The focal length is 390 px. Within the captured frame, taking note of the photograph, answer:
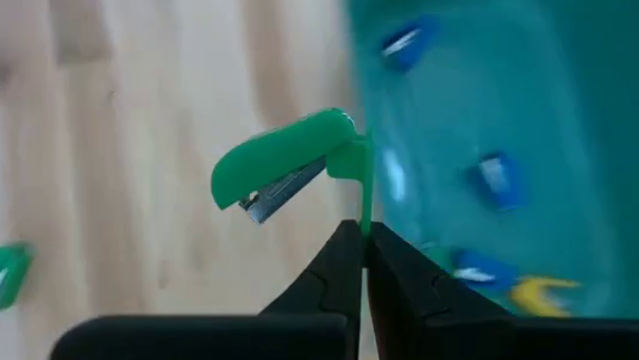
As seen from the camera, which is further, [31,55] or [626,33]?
[31,55]

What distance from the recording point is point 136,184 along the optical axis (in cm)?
26.0

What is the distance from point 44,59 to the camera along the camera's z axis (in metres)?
0.266

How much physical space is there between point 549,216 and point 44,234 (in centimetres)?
33.7

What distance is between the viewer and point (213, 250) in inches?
10.13

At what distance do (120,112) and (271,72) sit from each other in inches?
4.17

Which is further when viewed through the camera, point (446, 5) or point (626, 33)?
point (446, 5)

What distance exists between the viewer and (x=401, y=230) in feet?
0.847

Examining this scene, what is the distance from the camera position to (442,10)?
271mm

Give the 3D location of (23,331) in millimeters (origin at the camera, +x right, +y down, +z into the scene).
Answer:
(-188, 96, 250)

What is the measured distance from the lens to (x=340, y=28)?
272 millimetres

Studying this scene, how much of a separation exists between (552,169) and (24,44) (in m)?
0.374

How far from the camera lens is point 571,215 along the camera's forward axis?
260 mm

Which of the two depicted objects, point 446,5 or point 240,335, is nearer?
point 240,335

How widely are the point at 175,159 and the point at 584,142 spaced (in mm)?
280

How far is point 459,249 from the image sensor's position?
0.258m

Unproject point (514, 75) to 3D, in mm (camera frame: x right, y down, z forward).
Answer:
(138, -74, 268)
